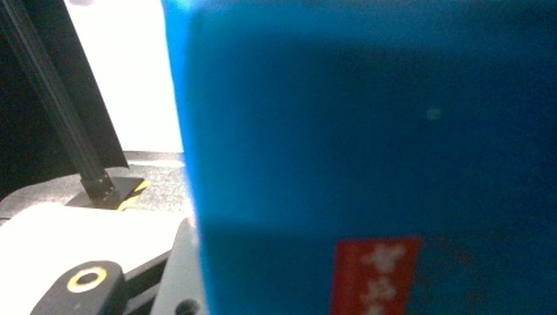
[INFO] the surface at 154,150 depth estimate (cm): 169.7
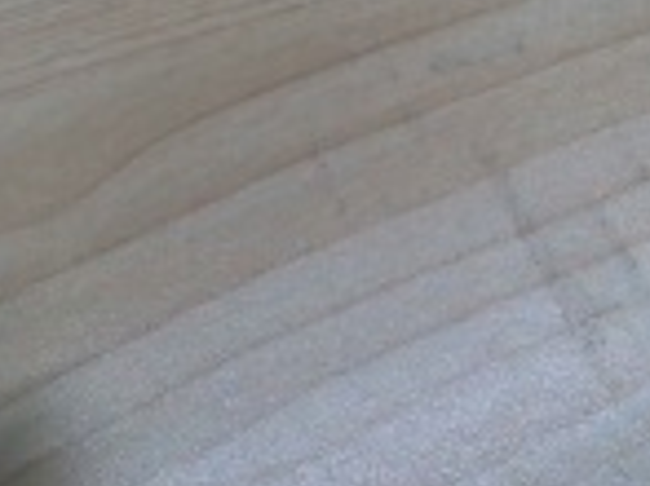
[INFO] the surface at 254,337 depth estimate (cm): 10.5
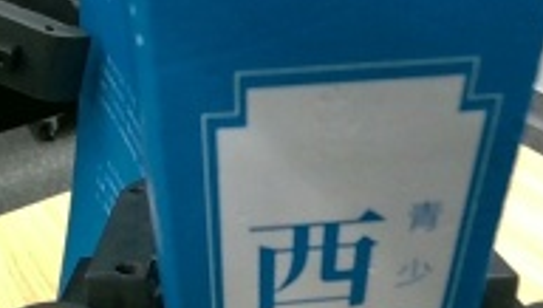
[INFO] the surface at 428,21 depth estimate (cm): 4.4
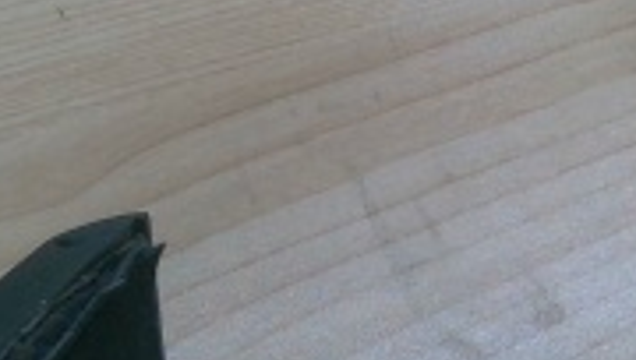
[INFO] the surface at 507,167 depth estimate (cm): 14.4
